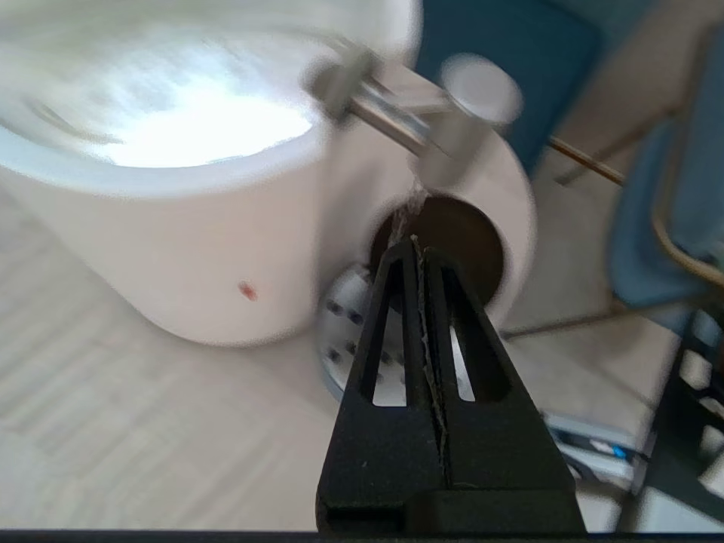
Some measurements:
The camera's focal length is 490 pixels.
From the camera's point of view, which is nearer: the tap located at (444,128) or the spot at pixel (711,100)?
the tap located at (444,128)
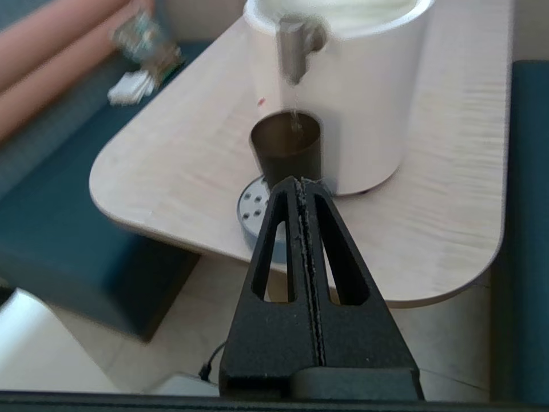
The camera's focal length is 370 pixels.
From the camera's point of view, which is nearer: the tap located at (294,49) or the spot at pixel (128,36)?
the tap located at (294,49)
